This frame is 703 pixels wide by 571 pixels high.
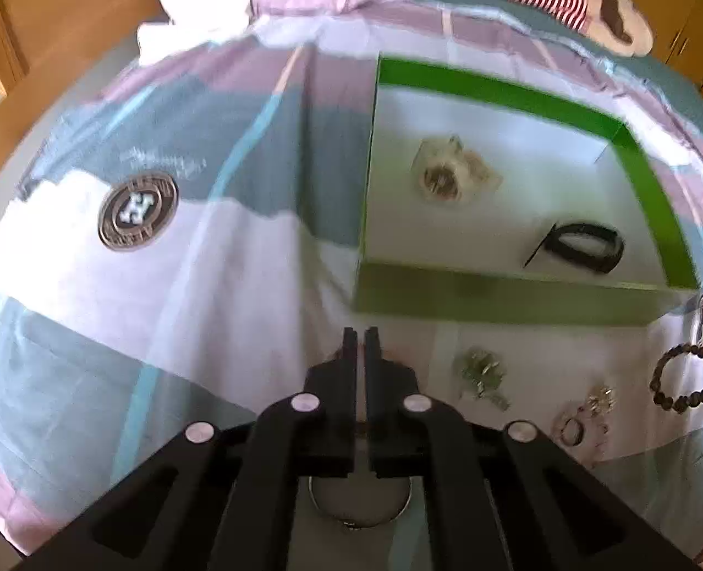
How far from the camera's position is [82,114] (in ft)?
0.894

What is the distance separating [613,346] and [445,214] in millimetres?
183

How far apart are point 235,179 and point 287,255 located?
0.087 meters

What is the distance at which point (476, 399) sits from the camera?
0.198 m

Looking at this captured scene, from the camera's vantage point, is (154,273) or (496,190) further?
(496,190)

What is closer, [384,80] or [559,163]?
[384,80]

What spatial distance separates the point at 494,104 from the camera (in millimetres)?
264

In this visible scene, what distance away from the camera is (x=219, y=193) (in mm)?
245

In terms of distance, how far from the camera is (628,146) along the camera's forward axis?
0.240 metres

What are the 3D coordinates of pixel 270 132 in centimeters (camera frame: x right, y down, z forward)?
(-7.5, -13.8, 28.1)

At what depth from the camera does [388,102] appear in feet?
0.915

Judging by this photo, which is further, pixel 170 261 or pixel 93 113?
pixel 93 113

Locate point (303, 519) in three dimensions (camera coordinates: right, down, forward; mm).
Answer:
(-28, 137, 162)

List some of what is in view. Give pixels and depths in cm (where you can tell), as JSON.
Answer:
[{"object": "silver bangle", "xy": [358, 510]}, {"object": "green box", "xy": [501, 298], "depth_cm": 17.8}, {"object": "black watch", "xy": [581, 243]}, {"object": "patchwork bed cover", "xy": [193, 287], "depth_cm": 21.1}]

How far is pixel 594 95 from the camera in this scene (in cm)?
38.9

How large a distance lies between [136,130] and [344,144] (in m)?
0.213

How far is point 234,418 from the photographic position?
183 mm

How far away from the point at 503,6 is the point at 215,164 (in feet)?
2.704
